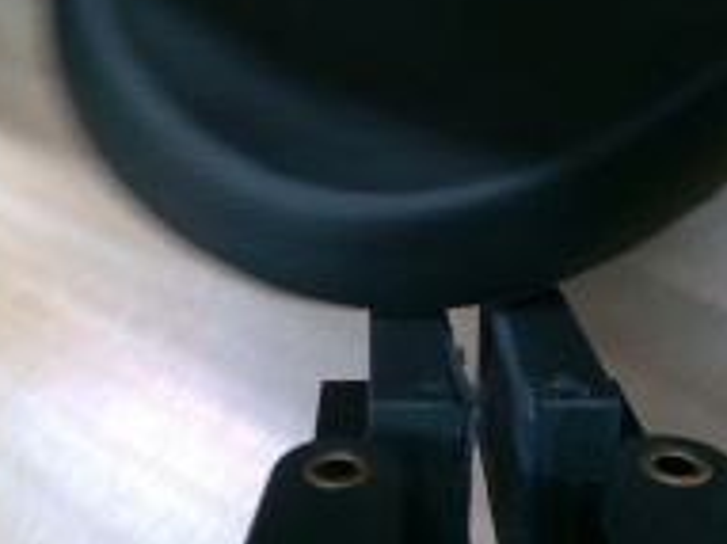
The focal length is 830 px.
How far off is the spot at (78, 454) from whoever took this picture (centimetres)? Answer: 13.7
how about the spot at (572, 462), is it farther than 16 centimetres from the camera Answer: no
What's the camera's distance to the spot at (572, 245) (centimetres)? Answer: 8.5
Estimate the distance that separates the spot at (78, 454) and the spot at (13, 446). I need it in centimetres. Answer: 1.2
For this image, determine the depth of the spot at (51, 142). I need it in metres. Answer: 0.144
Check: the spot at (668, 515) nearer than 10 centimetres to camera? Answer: yes
